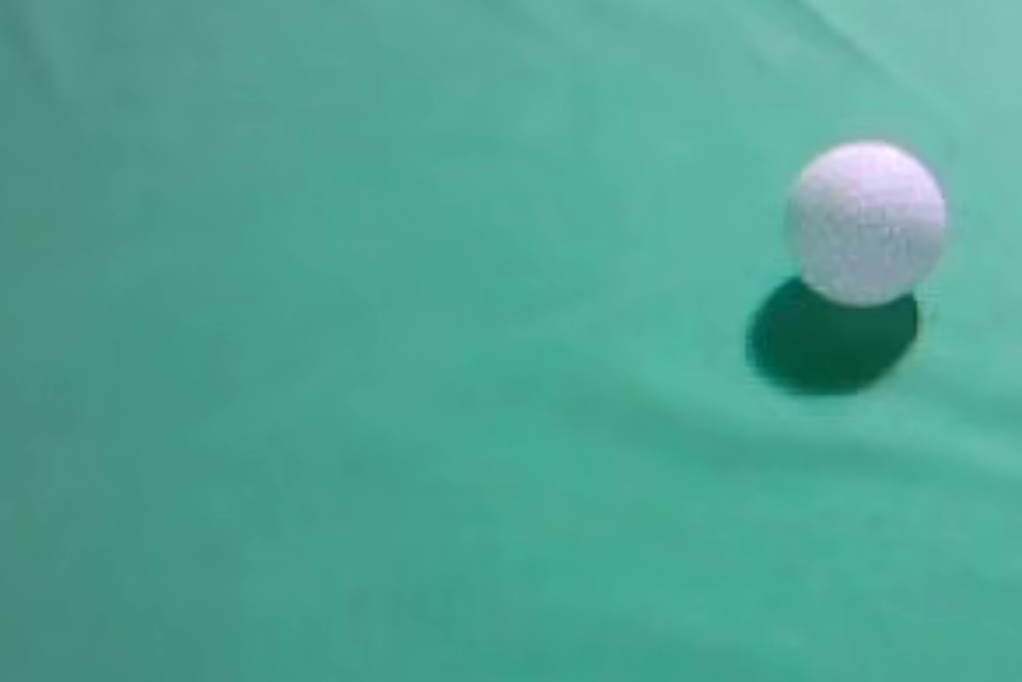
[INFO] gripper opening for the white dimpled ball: 1.5 in
